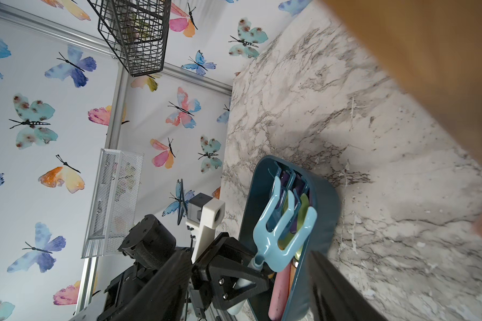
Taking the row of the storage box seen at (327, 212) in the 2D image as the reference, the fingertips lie below it.
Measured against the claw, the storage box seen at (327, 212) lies right.
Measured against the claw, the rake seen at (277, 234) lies right.
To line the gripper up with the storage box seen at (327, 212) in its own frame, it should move 106 mm to the right and 69 mm down.
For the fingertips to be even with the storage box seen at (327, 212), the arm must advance 116 mm.
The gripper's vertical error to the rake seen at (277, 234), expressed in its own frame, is 90 mm down.
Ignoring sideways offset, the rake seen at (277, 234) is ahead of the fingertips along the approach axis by 102 mm.
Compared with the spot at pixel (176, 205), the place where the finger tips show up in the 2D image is lower.
